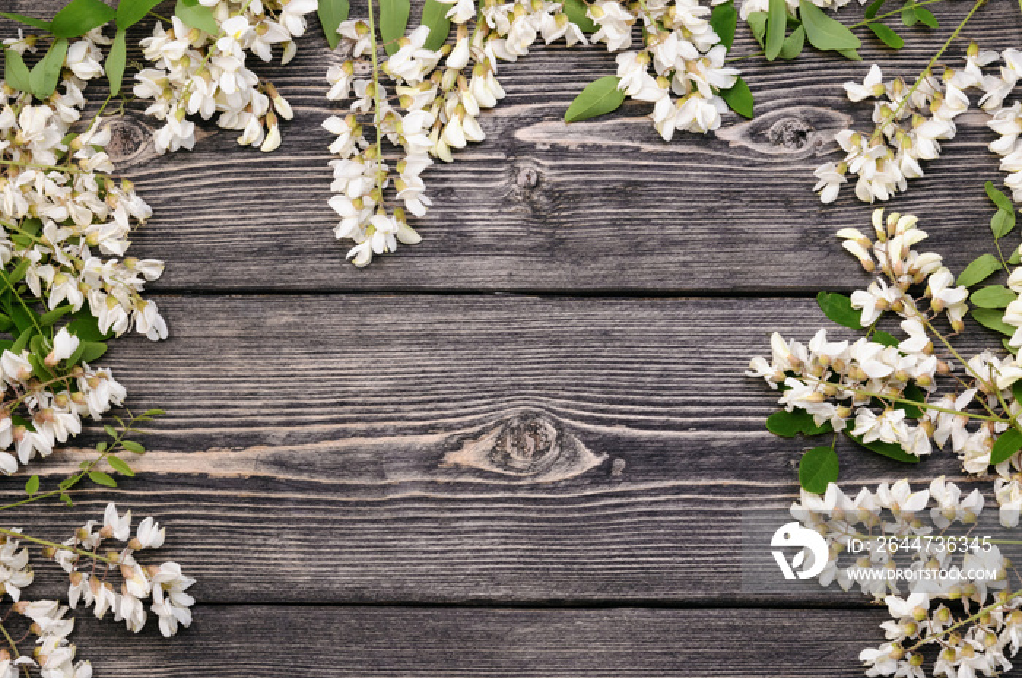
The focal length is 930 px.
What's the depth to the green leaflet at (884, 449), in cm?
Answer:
40.7 cm
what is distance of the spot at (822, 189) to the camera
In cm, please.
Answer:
42.4 cm
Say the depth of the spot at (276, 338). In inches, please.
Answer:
16.6 in
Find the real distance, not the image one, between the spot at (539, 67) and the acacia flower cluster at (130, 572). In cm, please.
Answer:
28.6 cm
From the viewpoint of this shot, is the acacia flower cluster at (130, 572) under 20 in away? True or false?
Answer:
true
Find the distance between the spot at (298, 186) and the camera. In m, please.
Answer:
0.424 m
